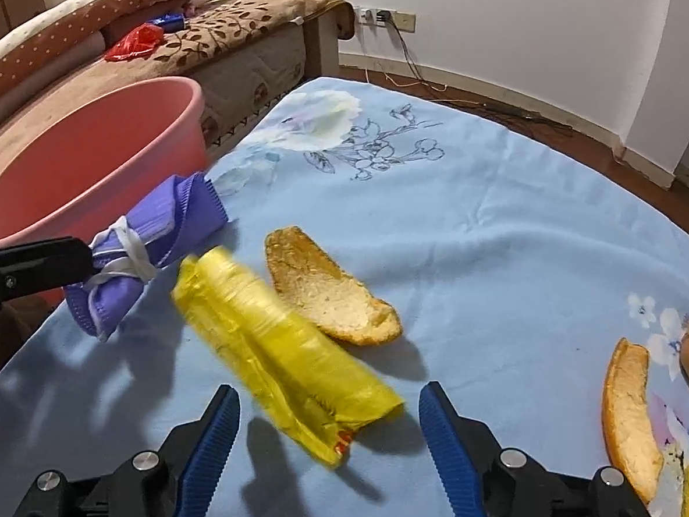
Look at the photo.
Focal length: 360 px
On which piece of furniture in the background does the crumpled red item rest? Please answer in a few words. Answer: On the bed or sofa
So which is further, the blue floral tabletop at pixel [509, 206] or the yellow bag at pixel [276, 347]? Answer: The blue floral tabletop.
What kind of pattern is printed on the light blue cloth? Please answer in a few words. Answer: A floral pattern
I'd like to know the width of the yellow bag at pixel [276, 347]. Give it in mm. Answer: 33 mm.
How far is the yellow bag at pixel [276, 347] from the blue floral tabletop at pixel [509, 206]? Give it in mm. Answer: 152 mm.
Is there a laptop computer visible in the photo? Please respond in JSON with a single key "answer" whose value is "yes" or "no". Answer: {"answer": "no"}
